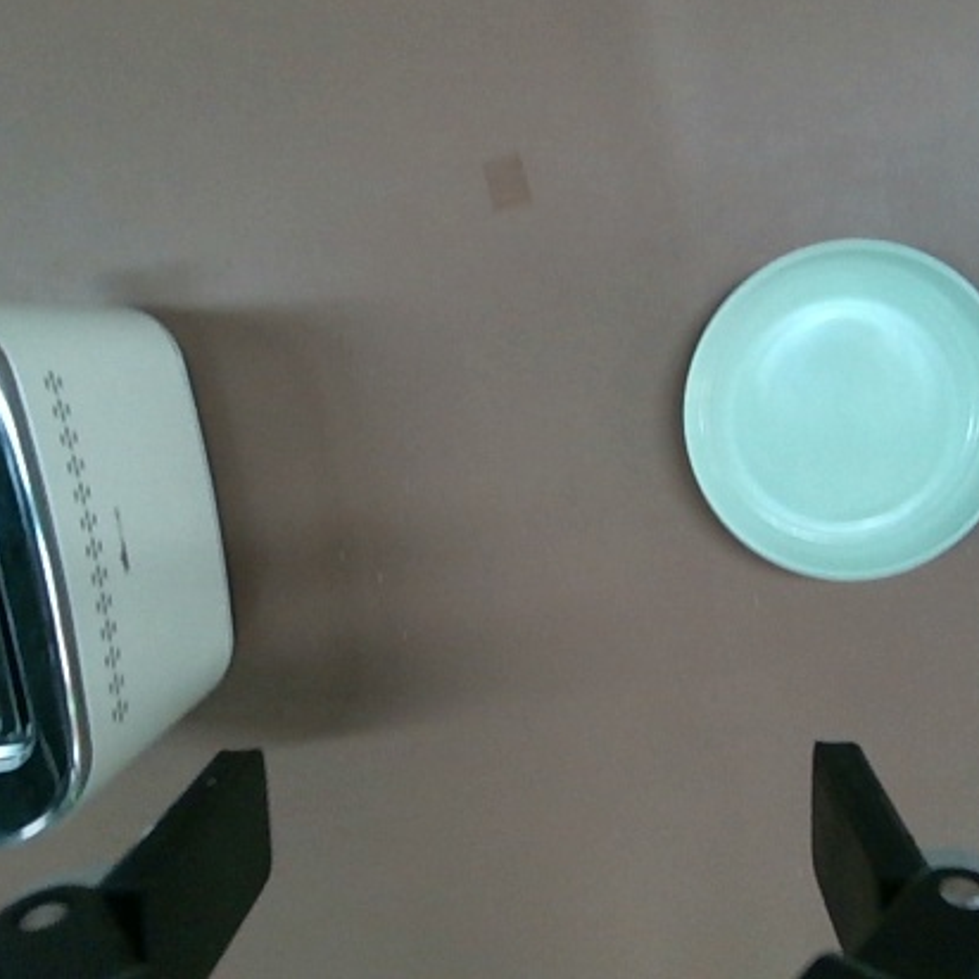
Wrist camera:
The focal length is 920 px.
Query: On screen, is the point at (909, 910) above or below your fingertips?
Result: below
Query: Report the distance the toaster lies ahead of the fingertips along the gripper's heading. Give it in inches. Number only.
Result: 9
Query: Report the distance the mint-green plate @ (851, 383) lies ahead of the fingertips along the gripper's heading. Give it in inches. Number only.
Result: 16
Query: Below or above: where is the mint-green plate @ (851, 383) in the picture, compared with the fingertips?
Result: above
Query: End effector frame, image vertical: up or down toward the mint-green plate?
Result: up
